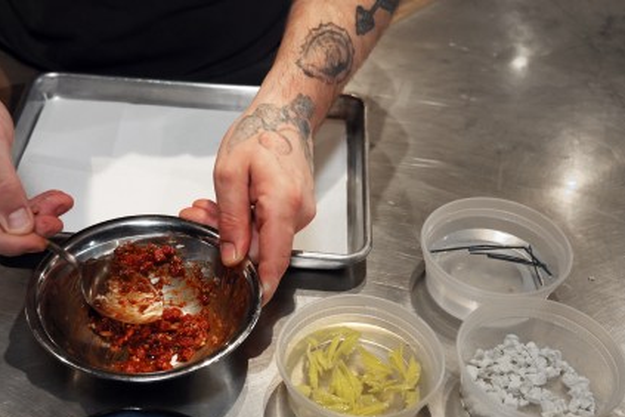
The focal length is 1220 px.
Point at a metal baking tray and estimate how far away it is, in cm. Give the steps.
Position in the image: (220, 99)
Opposite edges: (28, 90), (365, 197)
Apparent span = sqrt((365 - 28)^2 + (197 - 90)^2) = 354 px
True span: about 29.9 cm
Depth = focal length * true span / apparent span = 1220 * 29.9 / 354 = 103.0 cm
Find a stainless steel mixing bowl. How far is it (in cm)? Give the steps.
Position in the image: (73, 312)
Opposite edges: (25, 306), (259, 283)
Apparent span = sqrt((259 - 25)^2 + (306 - 283)^2) = 235 px
True span: about 16.8 cm
Depth = focal length * true span / apparent span = 1220 * 16.8 / 235 = 87.2 cm
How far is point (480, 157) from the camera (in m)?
1.036
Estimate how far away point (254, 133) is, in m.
0.897
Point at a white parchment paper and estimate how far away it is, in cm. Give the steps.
Position in the image: (160, 163)
Opposite edges: (27, 145), (346, 192)
Apparent span = sqrt((346 - 27)^2 + (192 - 145)^2) = 322 px
True span: about 26.6 cm
Depth = focal length * true span / apparent span = 1220 * 26.6 / 322 = 100.8 cm
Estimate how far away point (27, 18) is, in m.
1.068
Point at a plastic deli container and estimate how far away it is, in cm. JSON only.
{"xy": [547, 336], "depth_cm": 87.2}
